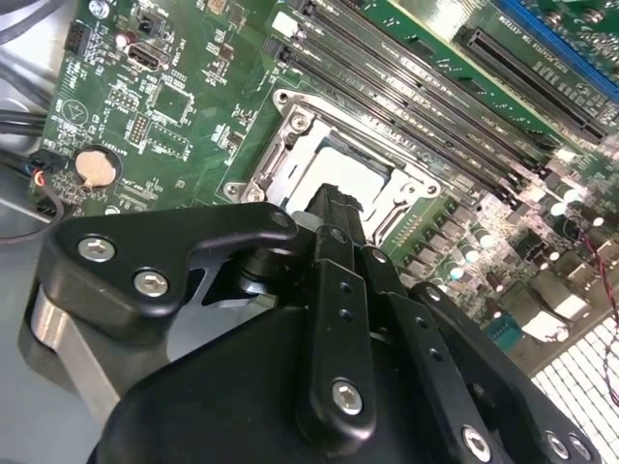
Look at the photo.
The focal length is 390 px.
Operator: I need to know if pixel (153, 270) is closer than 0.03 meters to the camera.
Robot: No
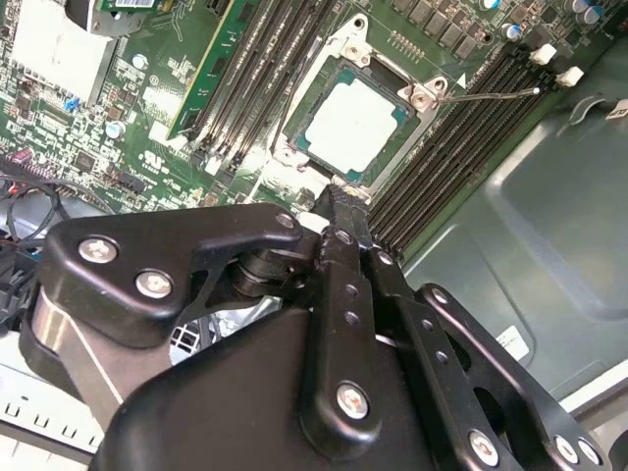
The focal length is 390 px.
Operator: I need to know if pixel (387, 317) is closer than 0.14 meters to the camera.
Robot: Yes
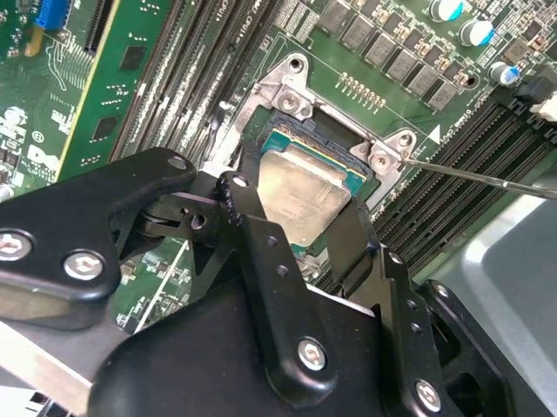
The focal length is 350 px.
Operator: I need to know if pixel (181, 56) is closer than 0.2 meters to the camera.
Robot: Yes
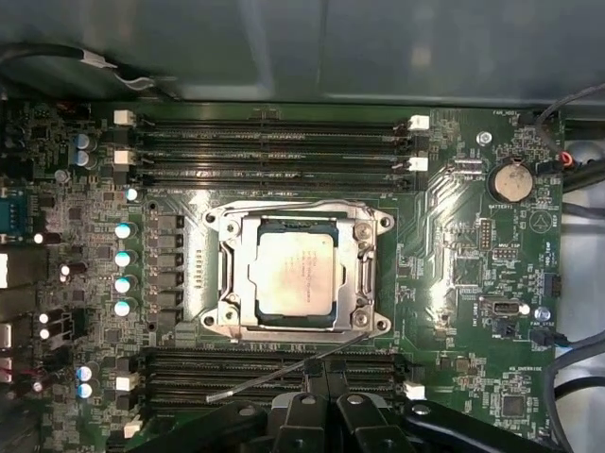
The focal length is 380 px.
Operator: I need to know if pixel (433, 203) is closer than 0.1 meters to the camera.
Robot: No
